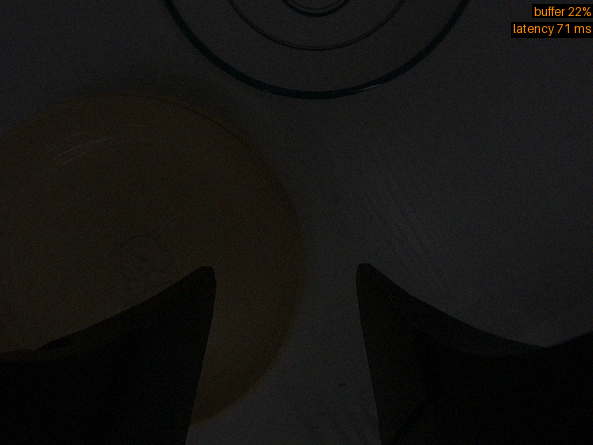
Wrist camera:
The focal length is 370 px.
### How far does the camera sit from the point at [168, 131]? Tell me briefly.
20.8 centimetres, roughly.

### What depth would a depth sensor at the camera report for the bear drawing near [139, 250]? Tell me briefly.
Depth: 23.3 centimetres.

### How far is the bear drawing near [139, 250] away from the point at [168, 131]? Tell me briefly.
Close to 7.9 centimetres.

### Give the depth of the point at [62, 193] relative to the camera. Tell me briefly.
Roughly 22.2 centimetres.

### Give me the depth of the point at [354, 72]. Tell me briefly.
The camera is 21.7 centimetres from the point at [354, 72].

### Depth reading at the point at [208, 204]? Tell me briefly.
Close to 22.5 centimetres.

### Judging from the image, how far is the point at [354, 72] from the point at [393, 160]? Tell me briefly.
Around 5.8 centimetres.

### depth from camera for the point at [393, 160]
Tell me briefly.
Maybe 23.1 centimetres.

